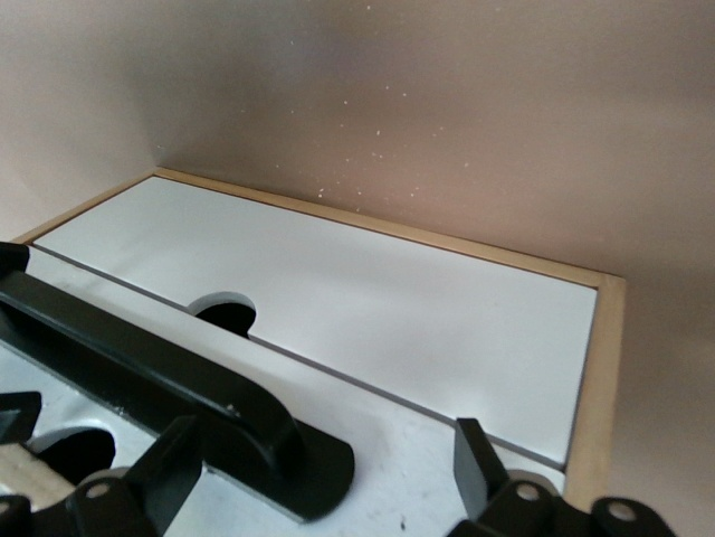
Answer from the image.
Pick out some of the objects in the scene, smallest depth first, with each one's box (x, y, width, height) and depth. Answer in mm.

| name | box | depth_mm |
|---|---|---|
| black handle | [0, 266, 354, 253] | 132 |
| white wooden box | [19, 170, 606, 338] | 194 |

